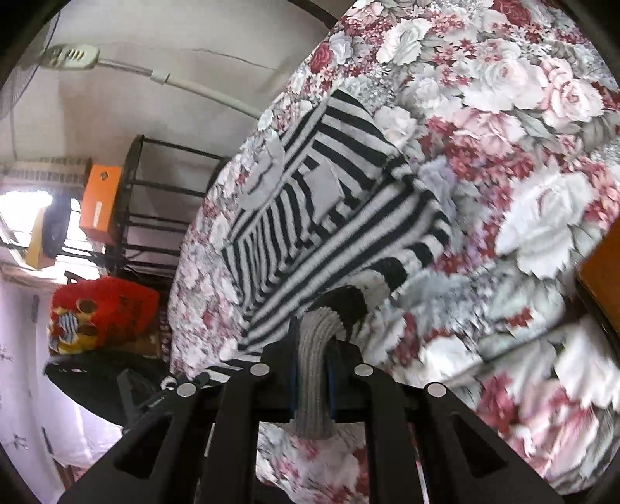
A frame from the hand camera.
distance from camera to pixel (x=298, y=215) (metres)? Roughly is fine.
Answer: 0.34 metres
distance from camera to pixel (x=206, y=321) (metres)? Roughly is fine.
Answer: 0.60 metres
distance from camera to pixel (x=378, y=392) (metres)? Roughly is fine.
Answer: 0.06 metres
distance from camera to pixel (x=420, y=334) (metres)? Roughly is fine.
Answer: 0.18 metres
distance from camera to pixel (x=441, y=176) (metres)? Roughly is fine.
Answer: 0.18 metres
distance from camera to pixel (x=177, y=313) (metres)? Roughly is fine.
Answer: 0.78 metres
